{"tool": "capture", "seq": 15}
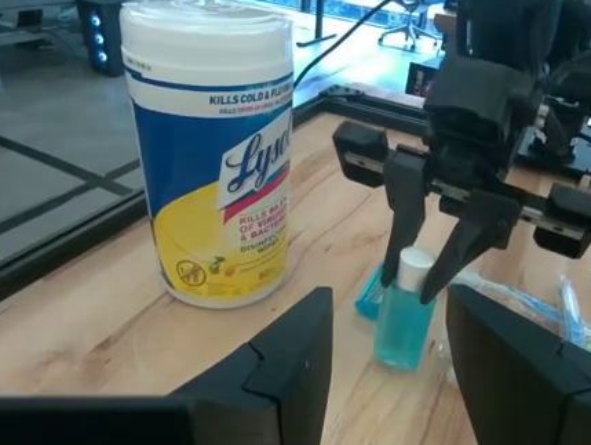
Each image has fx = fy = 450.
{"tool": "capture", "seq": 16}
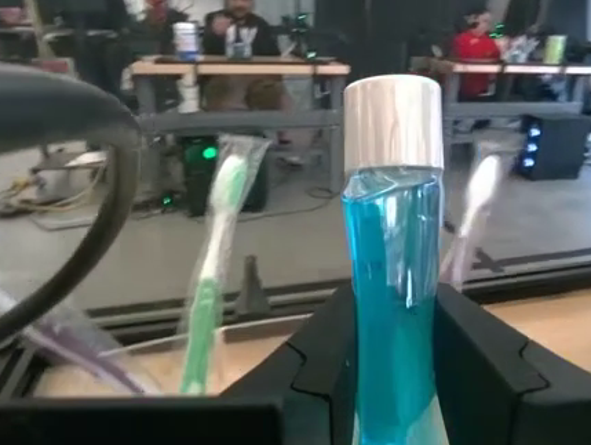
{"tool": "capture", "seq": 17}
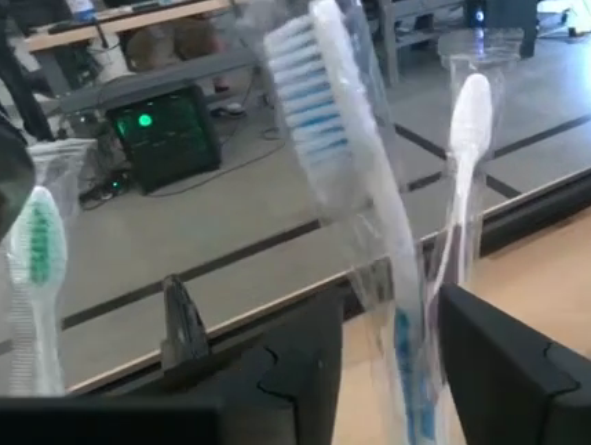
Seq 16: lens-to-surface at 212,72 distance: 283 centimeters
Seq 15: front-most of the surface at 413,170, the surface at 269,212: The surface at 413,170
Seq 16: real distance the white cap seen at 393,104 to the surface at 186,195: 295 centimeters
